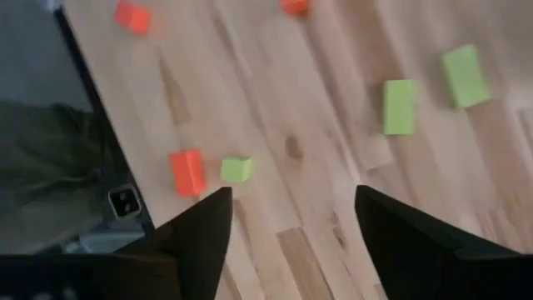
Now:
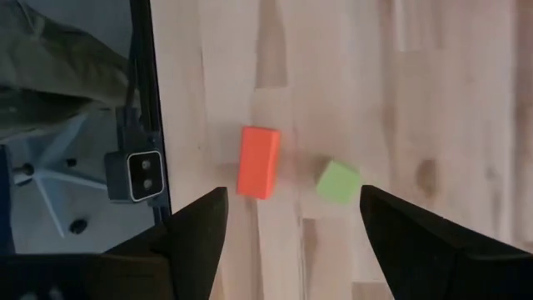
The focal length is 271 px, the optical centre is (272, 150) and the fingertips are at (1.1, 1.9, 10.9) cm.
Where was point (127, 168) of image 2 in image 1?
[109, 200]
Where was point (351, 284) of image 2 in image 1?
[276, 235]
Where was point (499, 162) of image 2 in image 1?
[330, 125]
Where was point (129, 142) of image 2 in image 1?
[107, 183]
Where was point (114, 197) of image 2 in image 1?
[107, 221]
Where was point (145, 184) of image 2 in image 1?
[126, 208]
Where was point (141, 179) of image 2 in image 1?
[121, 205]
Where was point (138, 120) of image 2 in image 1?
[112, 170]
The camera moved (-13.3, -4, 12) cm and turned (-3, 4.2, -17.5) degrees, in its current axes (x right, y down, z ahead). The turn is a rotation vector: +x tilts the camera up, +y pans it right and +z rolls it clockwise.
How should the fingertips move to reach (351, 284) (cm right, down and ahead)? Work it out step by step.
In image 1: (276, 235)
Lens distortion: small
Corrected for the turn = (276, 235) rotated by (3, -4.2, 17.5) degrees = (233, 215)
Disparity in x = 233 - 351 = -118 px
Pixels from centre = 233 - 272 = -39 px
Depth = (focal length * move right - pixels from centre * move ahead) / disparity = (271 * (-13.3) - (-39) * 12) / (-118) = (-3604.3 - (-468)) / (-118) = -3136.3 / (-118) = 26.6 cm
Right of the camera ~ 7.9 cm
Down from the camera ~ 13.2 cm
Offset = (right, down, depth) - fingertips = (7.9, 13.2, 26.6) - (1.1, 1.9, 10.9) = (6.8, 11.3, 15.7) cm
Between the fingers? no
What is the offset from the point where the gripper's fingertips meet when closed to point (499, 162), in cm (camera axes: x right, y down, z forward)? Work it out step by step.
In image 1: (330, 125)
Lens distortion: small
Corrected for the turn = (330, 125) rotated by (3, -4.2, 17.5) degrees = (317, 127)
Disparity in x = 317 - 499 = -182 px
Pixels from centre = 317 - 272 = 45 px
Depth = (focal length * move right - pixels from centre * move ahead) / disparity = (271 * (-13.3) - 45 * 12) / (-182) = (-3604.3 - 540) / (-182) = -4144.3 / (-182) = 22.8 cm
Right of the camera ~ 19.4 cm
Down from the camera ~ 1.0 cm
Offset = (right, down, depth) - fingertips = (19.4, 1.0, 22.8) - (1.1, 1.9, 10.9) = (18.3, -0.9, 11.9) cm
Between the fingers? no
